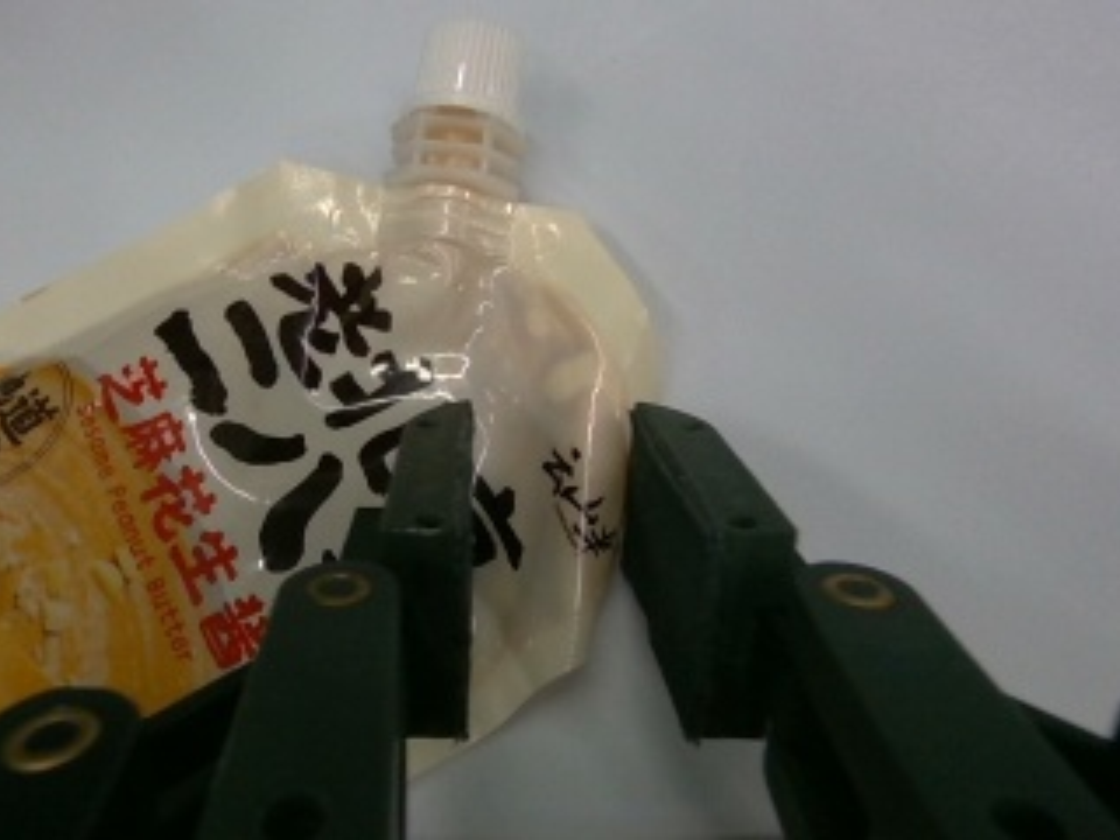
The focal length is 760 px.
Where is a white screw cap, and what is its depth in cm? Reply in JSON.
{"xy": [474, 54], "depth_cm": 11.9}
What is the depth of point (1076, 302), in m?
0.117
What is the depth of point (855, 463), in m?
0.111
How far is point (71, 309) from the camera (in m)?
0.130
